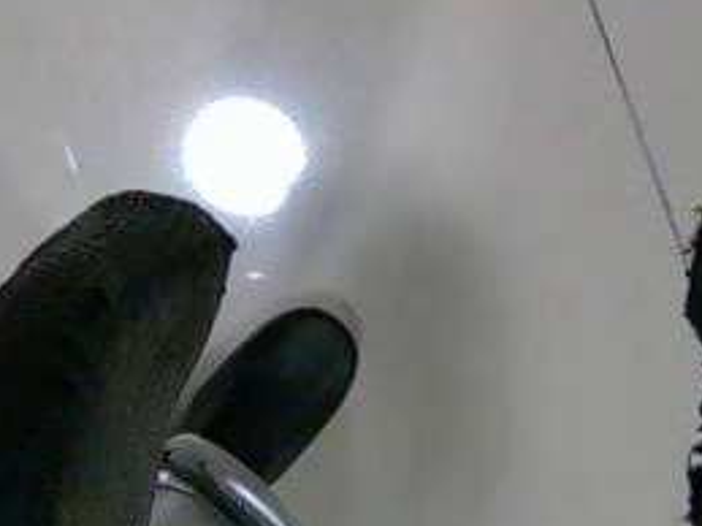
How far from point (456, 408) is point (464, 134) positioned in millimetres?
166

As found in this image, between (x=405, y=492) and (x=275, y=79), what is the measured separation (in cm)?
26.1

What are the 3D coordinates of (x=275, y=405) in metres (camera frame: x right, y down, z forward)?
(-0.044, 0.081, 0.649)

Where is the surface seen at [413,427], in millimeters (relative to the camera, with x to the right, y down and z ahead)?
(37, 97, 678)

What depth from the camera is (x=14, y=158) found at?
2.195 feet

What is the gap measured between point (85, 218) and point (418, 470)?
60.3 cm

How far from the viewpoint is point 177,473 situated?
1.073ft

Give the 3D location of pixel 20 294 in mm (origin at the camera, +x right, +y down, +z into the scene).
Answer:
(-23, 2, 79)

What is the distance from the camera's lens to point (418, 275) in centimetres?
67.3

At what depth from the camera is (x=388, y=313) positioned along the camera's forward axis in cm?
67.4

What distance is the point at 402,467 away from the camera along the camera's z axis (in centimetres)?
67.9

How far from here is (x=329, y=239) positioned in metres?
0.67

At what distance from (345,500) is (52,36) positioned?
33.3cm

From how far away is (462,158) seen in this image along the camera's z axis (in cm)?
66.8

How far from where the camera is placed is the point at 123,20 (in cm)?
66.2

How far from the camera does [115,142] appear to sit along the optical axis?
2.191ft

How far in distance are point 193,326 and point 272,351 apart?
0.56 m
